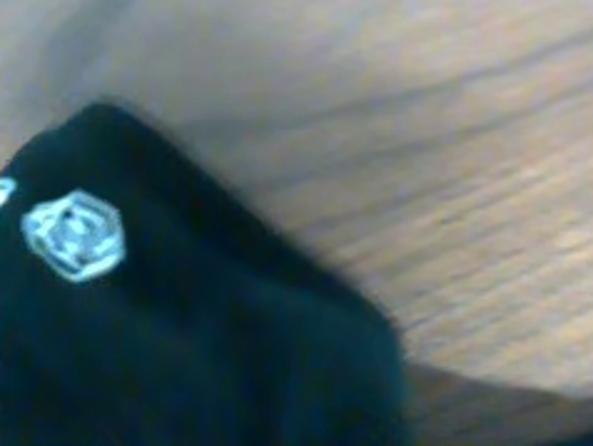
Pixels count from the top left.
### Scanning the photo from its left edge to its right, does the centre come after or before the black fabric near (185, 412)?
after

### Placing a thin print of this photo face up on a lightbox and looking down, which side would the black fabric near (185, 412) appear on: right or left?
left

